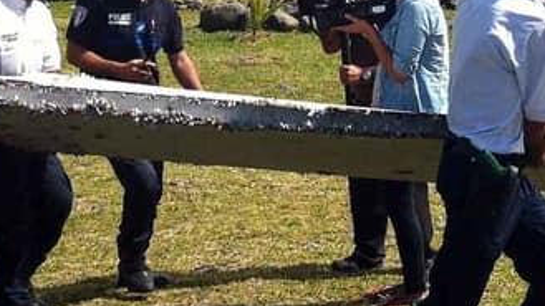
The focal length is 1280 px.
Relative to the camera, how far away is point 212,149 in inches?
205

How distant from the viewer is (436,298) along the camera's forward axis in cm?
463

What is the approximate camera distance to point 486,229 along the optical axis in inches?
178

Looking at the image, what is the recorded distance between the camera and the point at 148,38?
22.1 ft

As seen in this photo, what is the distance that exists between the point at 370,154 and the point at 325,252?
9.13 feet

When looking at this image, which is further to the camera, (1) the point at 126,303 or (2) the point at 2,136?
(1) the point at 126,303

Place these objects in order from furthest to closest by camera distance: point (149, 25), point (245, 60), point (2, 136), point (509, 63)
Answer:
point (245, 60), point (149, 25), point (2, 136), point (509, 63)

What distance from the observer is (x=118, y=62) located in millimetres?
6677

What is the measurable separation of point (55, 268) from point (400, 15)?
274 cm

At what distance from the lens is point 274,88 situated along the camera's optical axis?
13552 mm

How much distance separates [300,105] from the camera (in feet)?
15.8

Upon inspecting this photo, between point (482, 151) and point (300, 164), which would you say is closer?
point (482, 151)

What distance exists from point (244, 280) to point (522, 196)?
9.42 feet

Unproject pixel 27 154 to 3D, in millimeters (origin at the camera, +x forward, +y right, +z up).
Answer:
(5863, -1101, -5)

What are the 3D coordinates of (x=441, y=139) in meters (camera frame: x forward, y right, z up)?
(4.83, 0.64, 0.05)

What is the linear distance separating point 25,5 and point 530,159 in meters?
2.60

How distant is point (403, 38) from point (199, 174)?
410cm

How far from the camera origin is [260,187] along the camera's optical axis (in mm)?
9585

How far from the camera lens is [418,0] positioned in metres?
6.23

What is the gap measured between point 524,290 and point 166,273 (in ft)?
6.73

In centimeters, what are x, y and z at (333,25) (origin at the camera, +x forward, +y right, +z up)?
(640, 31, 64)

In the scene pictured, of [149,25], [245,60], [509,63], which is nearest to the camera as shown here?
[509,63]
